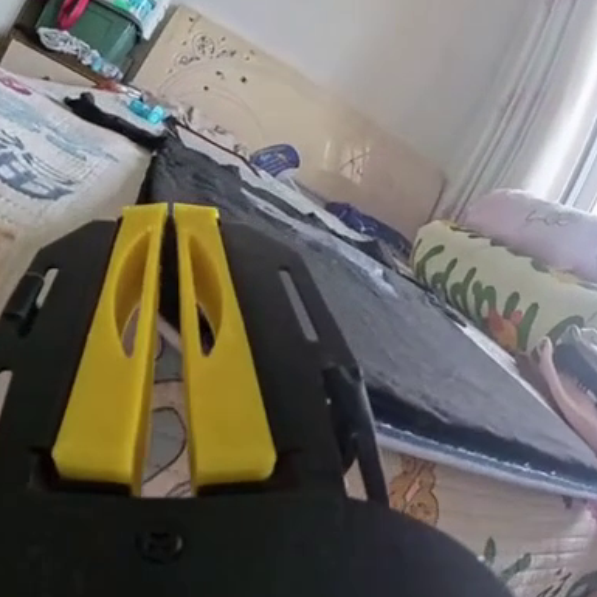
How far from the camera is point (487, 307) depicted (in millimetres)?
1696

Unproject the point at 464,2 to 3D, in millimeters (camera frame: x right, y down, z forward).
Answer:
(1517, -2246, 2973)

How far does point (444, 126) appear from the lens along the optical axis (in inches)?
132.50

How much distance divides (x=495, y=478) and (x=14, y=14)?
10.248 feet

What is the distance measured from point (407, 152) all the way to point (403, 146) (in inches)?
2.22

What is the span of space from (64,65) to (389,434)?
2.46 metres

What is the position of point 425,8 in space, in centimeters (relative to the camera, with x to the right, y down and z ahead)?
(114.6, -215.7, 293.8)

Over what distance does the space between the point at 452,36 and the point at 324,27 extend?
1098mm

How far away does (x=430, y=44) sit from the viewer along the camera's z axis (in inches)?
120.63

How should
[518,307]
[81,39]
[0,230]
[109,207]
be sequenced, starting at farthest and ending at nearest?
[81,39], [518,307], [109,207], [0,230]

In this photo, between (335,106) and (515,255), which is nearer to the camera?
(515,255)

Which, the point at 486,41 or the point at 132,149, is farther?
the point at 486,41

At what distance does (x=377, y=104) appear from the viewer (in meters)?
3.16

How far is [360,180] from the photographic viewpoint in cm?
329.7

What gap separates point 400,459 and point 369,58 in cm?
331.6

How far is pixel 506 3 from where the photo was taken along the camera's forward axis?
303.7cm

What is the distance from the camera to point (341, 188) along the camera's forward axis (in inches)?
128.24

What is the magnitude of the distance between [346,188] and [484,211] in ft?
4.26

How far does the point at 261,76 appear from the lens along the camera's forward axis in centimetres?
283.2

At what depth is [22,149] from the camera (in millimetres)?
323

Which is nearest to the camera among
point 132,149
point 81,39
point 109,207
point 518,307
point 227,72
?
point 109,207

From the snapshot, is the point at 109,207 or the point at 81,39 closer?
the point at 109,207

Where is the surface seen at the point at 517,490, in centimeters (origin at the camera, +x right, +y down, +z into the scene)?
(20.4, 17.8, 37.2)
